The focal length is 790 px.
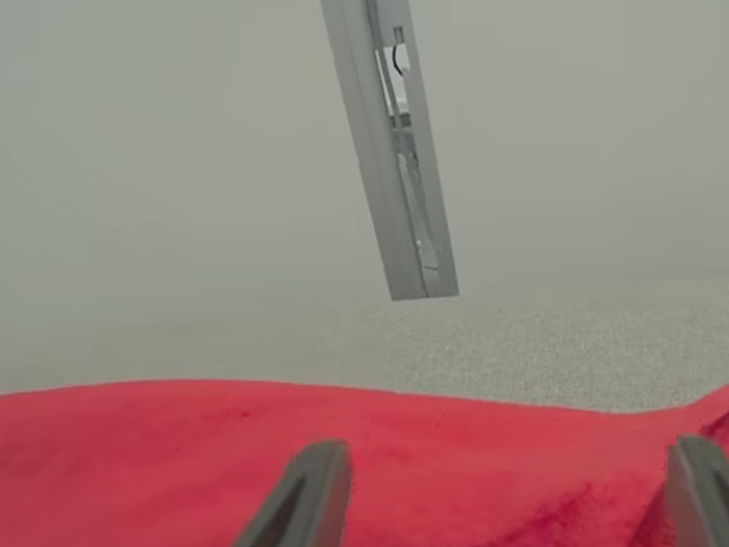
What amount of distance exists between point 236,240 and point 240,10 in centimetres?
21.5

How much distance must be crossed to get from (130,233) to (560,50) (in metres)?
0.47

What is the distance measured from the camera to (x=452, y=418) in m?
0.27

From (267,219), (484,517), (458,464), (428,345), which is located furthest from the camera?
(267,219)

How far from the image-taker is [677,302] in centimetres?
41.1

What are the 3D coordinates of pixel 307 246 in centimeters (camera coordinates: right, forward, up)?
(-5.6, 82.2, 2.5)

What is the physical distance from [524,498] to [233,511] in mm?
93

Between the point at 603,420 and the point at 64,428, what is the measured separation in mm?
194

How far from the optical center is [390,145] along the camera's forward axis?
2.514 ft

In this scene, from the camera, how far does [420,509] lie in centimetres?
21.1

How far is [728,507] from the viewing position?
0.08 meters

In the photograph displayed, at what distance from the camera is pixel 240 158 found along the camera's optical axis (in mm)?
807

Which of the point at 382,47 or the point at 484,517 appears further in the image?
the point at 382,47

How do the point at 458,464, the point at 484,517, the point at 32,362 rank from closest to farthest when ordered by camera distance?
the point at 484,517 < the point at 458,464 < the point at 32,362

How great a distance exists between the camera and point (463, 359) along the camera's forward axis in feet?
1.26

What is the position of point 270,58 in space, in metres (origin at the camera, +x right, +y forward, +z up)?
(-0.081, 0.763, 0.189)

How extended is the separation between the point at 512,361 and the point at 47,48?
2.056ft

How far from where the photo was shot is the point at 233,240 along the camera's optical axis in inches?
33.18

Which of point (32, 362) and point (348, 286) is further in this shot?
point (348, 286)

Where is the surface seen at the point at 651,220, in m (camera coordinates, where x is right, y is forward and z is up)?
(0.263, 0.709, 0.051)

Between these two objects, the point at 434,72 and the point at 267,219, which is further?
the point at 267,219

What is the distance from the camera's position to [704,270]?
0.71 m

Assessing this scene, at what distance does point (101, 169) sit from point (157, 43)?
0.14 meters
